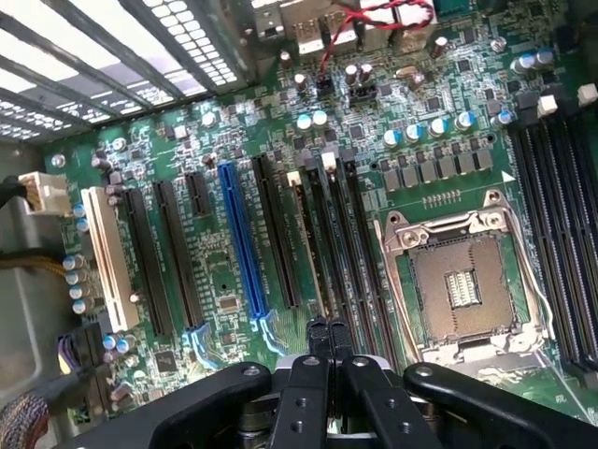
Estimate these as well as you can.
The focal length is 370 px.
- Which image direction, left or right, takes a centred tool away from the square processor socket?
- left
- Suppose you stand behind the camera facing the same way. Which shoulder, left or right, is the square processor socket closer to?
- right
